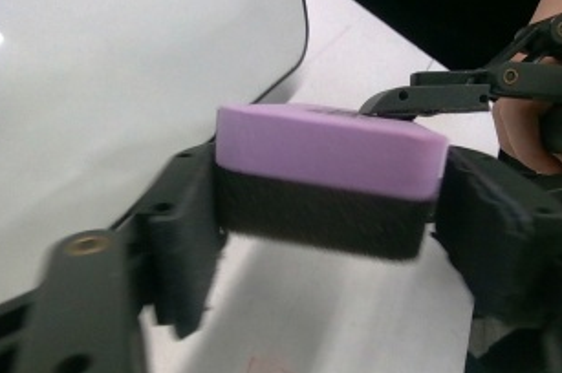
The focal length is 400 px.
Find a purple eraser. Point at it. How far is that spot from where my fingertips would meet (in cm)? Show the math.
Where the fingertips would meet: at (323, 195), depth ≈ 10.8 cm
Purple eraser: at (326, 147), depth ≈ 9.6 cm
Ahead = object depth − fingertip depth = 9.6 − 10.8 = -1.2 cm
Right of the fingertips ≈ 0.0 cm
Down from the fingertips ≈ -1.1 cm
Distance = √(ahead² + right² + down²) = √((-1.2)² + 0.0² + (-1.1)²) = 1.6 cm
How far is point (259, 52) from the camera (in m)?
0.239
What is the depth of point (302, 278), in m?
0.223
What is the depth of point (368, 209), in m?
0.097
